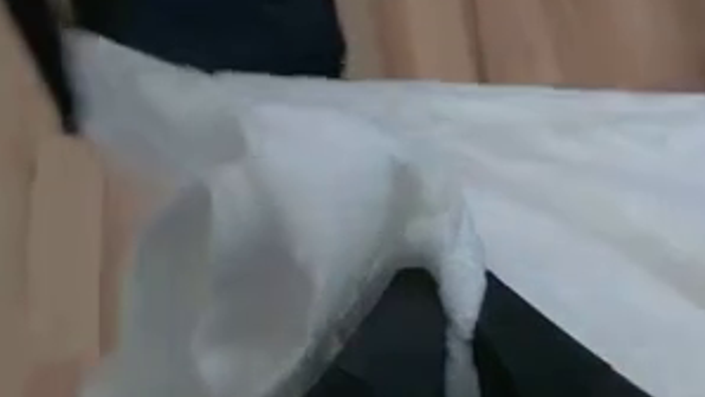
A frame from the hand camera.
Q: Camera distance of the spot at pixel (566,79), in cm? A rough figure will do. Spell it out.
A: Sixty centimetres.
Q: Checking: how far is the spot at pixel (34,178) from the spot at pixel (566,79), in cm? A rough figure will do. Spell it out.
A: Forty centimetres.
Q: How far into the scene is the spot at pixel (110,220), counting from the camera, in cm? A rough figure will do. Spell it out.
A: Fifty-two centimetres.
Q: what is distance between the spot at pixel (490,62) and the spot at pixel (27,147)
In cm, please. A rough figure will do. Spell it out.
A: Thirty-five centimetres.
Q: Which lies at a shorter distance from the camera: the spot at pixel (490,62) or the spot at pixel (436,332)?
A: The spot at pixel (436,332).
Q: The spot at pixel (647,79) — depth, in cm? A rough figure will do. Spell it out.
A: Sixty centimetres.
Q: How far off is the spot at pixel (27,147) from whoever took this picture, in cm? A rough figure will do. Spell it out.
A: Fifty-four centimetres.
Q: Has the spot at pixel (34,178) got more than 30 centimetres of space between it and the camera? Yes or no?
A: Yes.
